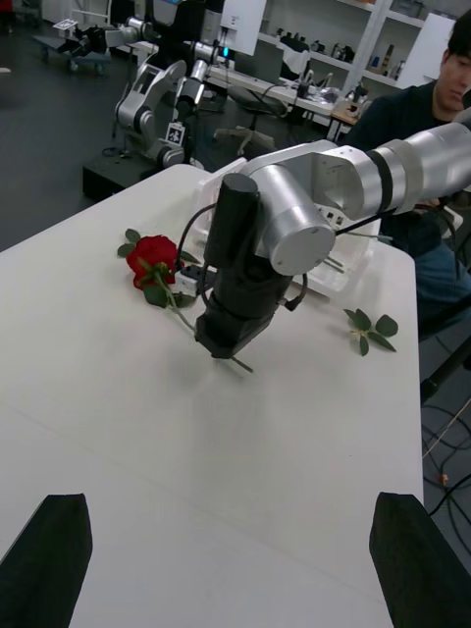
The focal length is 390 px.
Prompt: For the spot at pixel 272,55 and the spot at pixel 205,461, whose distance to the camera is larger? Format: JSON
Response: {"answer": "spot at pixel 272,55"}

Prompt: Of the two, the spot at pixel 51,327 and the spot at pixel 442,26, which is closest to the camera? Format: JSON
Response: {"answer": "spot at pixel 51,327"}

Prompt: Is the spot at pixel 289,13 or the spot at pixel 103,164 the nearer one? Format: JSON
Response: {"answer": "spot at pixel 103,164"}

